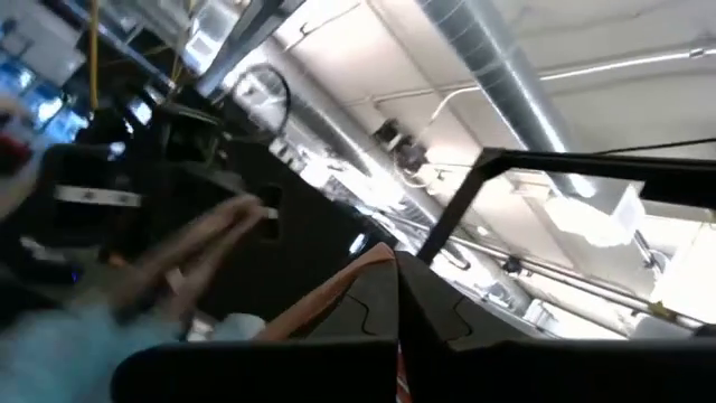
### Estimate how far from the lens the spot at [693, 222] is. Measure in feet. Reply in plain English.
That's 8.1 feet.

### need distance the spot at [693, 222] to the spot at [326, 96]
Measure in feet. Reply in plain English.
roughly 11.6 feet

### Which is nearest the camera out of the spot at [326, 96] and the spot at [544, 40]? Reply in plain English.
Closer: the spot at [544, 40]

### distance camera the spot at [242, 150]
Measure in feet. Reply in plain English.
Maybe 7.5 feet.

